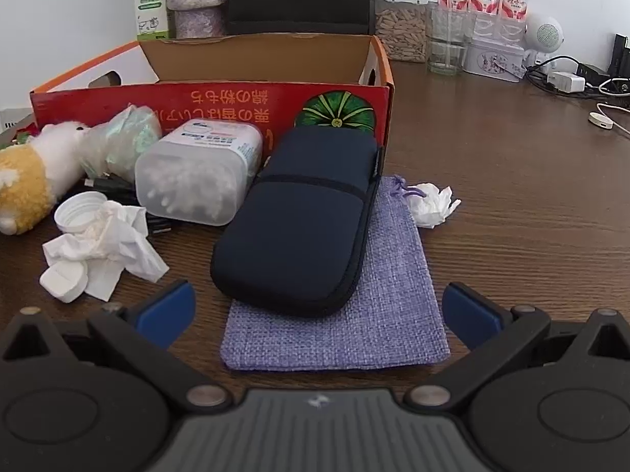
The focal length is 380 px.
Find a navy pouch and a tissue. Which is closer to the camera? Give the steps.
Navy pouch: pixel (289, 254), depth ≈ 17.4 cm
Tissue: pixel (431, 208), depth ≈ 22.3 cm
Compare the depths: 17.4 < 22.3
Answer: navy pouch
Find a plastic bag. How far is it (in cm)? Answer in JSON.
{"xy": [110, 146], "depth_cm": 23.2}
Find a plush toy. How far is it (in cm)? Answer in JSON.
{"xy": [19, 181], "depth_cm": 19.3}
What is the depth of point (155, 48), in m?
0.46
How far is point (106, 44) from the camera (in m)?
0.80
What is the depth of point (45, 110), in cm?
27.6
